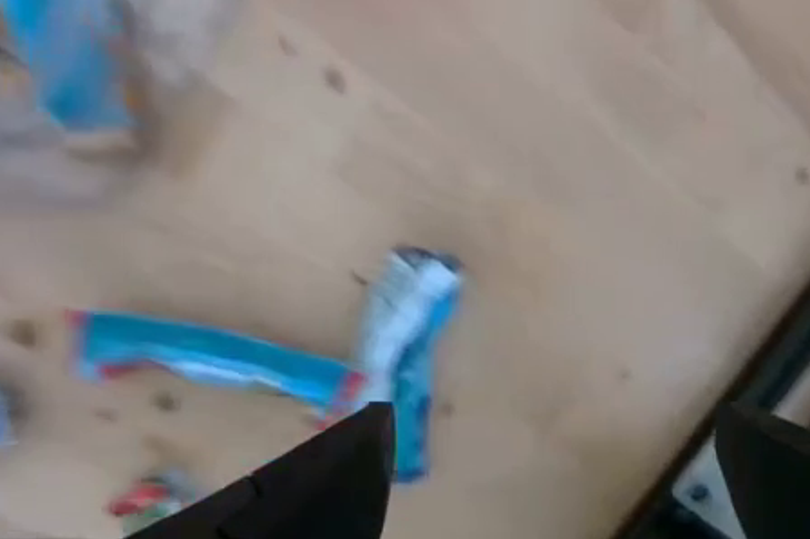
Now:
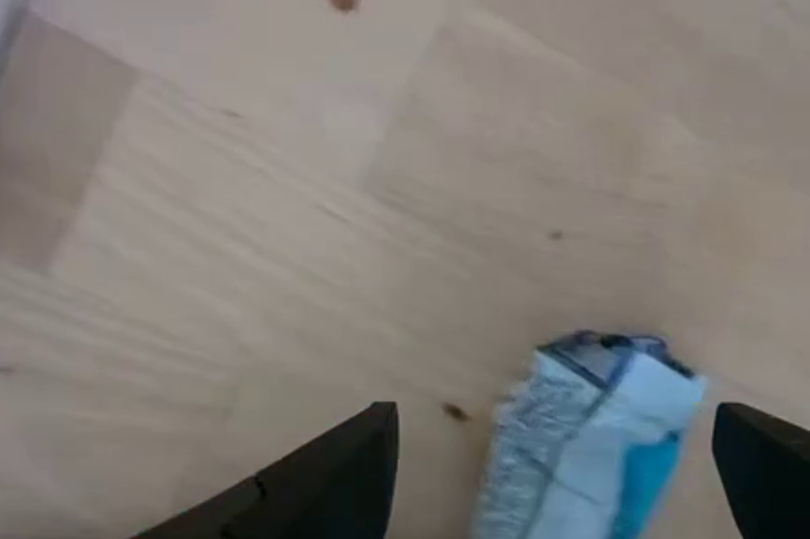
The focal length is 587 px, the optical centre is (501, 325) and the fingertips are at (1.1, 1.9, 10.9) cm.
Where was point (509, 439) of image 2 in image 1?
[377, 291]
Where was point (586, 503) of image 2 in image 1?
[408, 322]
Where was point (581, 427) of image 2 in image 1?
[410, 291]
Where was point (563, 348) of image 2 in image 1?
[404, 253]
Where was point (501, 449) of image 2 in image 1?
[373, 295]
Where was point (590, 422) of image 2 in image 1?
[414, 289]
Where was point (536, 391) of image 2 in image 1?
[390, 270]
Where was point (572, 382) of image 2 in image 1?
[407, 268]
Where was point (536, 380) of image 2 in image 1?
[392, 267]
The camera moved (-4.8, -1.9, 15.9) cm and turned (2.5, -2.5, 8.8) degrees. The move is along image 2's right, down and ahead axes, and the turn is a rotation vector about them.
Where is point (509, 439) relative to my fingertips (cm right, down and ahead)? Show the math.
Match in image 1: (377, 291)
Lens distortion: small
Corrected for the turn = (377, 291) rotated by (-2.5, 2.5, -8.8) degrees = (402, 334)
Shift in x = 402 - 509 = -107 px
Pixels from centre = 402 - 501 = -99 px
Depth = (focal length * move right - pixels from centre * move ahead) / shift = (587 * (-4.8) - (-99) * 15.9) / (-107) = (-2817.6 - (-1574.1)) / (-107) = -1243.5 / (-107) = 11.6 cm
Right of the camera = (x - centre x) * depth / focal length = (509 - 501) * 11.6 / 587 = 0.2 cm
Down from the camera = (y - centre y) * depth / focal length = (439 - 325) * 11.6 / 587 = 2.3 cm
From the fingertips = (right, down, depth) - fingertips = (0.2, 2.3, 11.6) - (1.1, 1.9, 10.9) = (-0.9, 0.4, 0.7) cm
Between the fingers? maybe
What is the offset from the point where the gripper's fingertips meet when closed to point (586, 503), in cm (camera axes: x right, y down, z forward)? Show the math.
Match in image 1: (408, 322)
Lens distortion: small
Corrected for the turn = (408, 322) rotated by (-2.5, 2.5, -8.8) degrees = (436, 360)
Shift in x = 436 - 586 = -150 px
Pixels from centre = 436 - 501 = -65 px
Depth = (focal length * move right - pixels from centre * move ahead) / shift = (587 * (-4.8) - (-65) * 15.9) / (-150) = (-2817.6 - (-1033.5)) / (-150) = -1784.1 / (-150) = 11.9 cm
Right of the camera = (x - centre x) * depth / focal length = (586 - 501) * 11.9 / 587 = 1.7 cm
Down from the camera = (y - centre y) * depth / focal length = (503 - 325) * 11.9 / 587 = 3.6 cm
From the fingertips = (right, down, depth) - fingertips = (1.7, 3.6, 11.9) - (1.1, 1.9, 10.9) = (0.6, 1.7, 1.0) cm
Between the fingers? no
